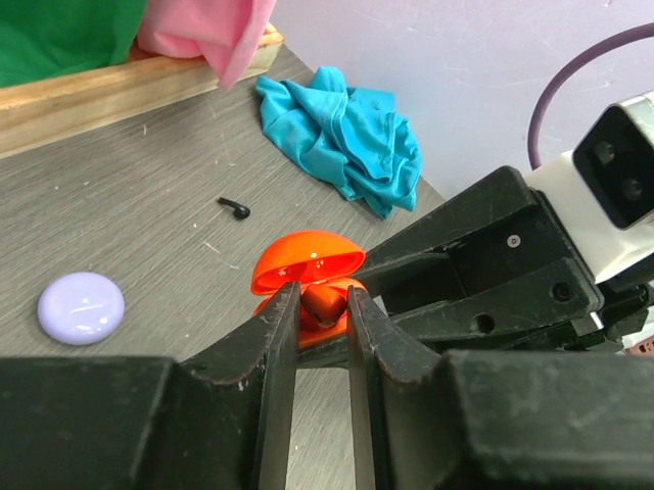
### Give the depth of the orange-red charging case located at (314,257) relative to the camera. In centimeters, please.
The depth is 14.4 centimeters.

